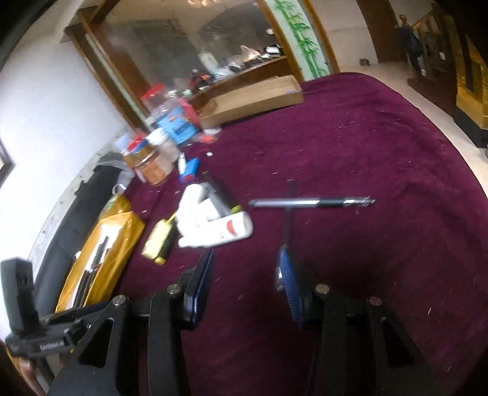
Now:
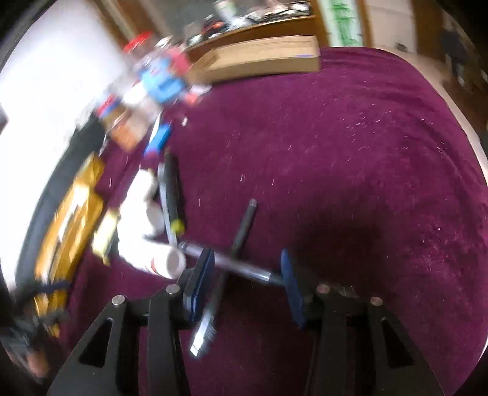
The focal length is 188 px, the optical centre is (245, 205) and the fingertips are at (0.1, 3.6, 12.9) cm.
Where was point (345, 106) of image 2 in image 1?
[329, 119]
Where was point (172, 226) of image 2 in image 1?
[232, 209]
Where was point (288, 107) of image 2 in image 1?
[289, 129]
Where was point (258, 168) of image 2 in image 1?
[284, 166]
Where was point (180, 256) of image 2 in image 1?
[248, 221]
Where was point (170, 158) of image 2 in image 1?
[210, 175]
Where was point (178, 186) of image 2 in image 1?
[224, 190]
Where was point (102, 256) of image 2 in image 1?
[154, 259]
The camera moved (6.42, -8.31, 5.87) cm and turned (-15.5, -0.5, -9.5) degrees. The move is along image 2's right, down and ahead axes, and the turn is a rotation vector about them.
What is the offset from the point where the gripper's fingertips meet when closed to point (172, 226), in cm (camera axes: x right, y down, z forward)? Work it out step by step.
Same point in image 1: (232, 209)
Lens distortion: small
Without the rotation = (232, 209) rotated by (15.5, 0.5, 9.5) degrees = (237, 155)
Shift in y = 155 − 226 = -71 px
Pixels from centre = 155 − 205 = -50 px
Depth = (focal length × move down − pixels from centre × move ahead) ÷ shift = (188 × (-8.31) − (-50) × 5.87) ÷ (-71) = (-1562.28 − (-293.5)) ÷ (-71) = -1268.78 ÷ (-71) = 17.9 cm
Right of the camera ≈ -7.4 cm
Down from the camera ≈ 2.2 cm
Offset = (right, down, depth) − fingertips = (-7.4, 2.2, 17.9) − (0.1, 3.6, 12.9) = (-7.5, -1.4, 5.0) cm
If I closed now, would that point be between the fingertips? no
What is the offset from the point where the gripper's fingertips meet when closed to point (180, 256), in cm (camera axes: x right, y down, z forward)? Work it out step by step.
Same point in image 1: (248, 221)
Lens distortion: small
Without the rotation = (248, 221) rotated by (15.5, 0.5, 9.5) degrees = (251, 170)
Shift in y = 170 − 256 = -86 px
Pixels from centre = 170 − 205 = -35 px
Depth = (focal length × move down − pixels from centre × move ahead) ÷ shift = (188 × (-8.31) − (-35) × 5.87) ÷ (-86) = (-1562.28 − (-205.45)) ÷ (-86) = -1356.83 ÷ (-86) = 15.8 cm
Right of the camera ≈ -5.9 cm
Down from the camera ≈ 4.6 cm
Offset = (right, down, depth) − fingertips = (-5.9, 4.6, 15.8) − (0.1, 3.6, 12.9) = (-6.0, 1.0, 2.9) cm
If I closed now, would that point be between the fingertips? no
